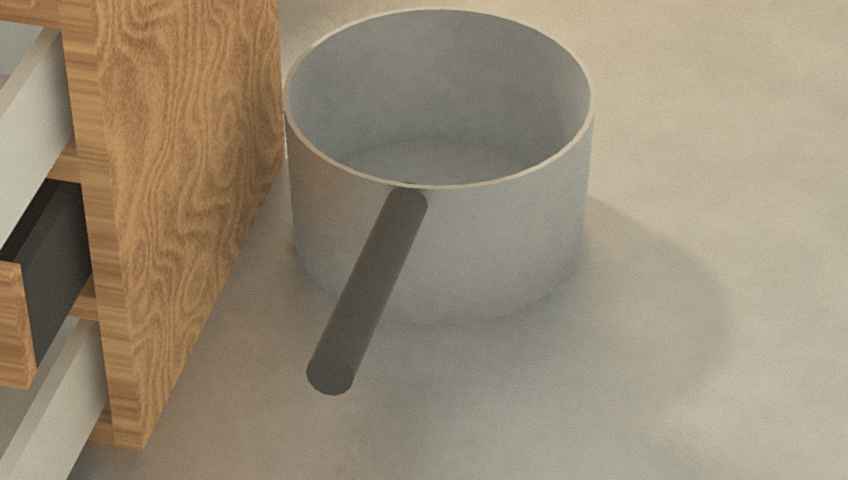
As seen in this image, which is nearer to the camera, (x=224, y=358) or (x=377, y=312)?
(x=377, y=312)

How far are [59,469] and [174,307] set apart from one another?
0.110 meters

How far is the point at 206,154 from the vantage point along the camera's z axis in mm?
1102

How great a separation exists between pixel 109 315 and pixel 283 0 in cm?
42.7

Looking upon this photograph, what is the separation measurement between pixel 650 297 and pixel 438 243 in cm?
13.3

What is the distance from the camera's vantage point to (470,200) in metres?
1.091

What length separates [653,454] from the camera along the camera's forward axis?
1.070m

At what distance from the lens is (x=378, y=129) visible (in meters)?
1.254

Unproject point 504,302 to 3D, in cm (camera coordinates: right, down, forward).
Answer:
(4.4, 3.4, 114.6)

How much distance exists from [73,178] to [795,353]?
1.319 ft

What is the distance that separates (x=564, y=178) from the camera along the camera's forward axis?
3.676 ft

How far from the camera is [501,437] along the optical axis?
108.0 centimetres

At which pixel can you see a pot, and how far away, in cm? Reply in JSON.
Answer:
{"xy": [434, 131], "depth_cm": 126.5}

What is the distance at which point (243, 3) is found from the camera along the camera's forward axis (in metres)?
1.126

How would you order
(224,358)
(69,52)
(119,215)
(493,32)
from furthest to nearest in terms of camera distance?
(493,32)
(224,358)
(119,215)
(69,52)

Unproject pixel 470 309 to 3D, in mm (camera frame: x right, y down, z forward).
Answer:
(25, 37, 1141)

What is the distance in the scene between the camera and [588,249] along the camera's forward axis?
1195 millimetres

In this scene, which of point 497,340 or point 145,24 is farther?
point 497,340
